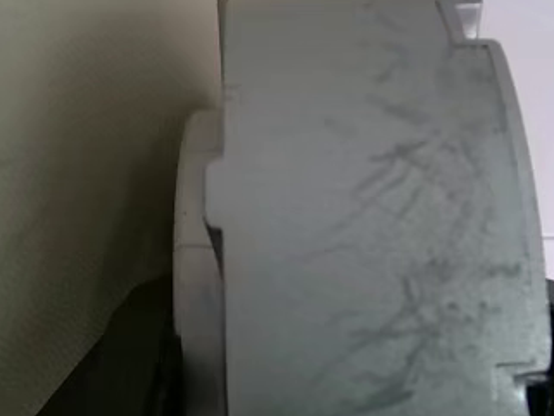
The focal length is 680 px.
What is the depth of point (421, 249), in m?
0.064
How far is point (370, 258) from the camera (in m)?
0.063
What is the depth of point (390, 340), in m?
0.062
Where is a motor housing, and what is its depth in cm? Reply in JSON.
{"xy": [371, 313], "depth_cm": 6.2}
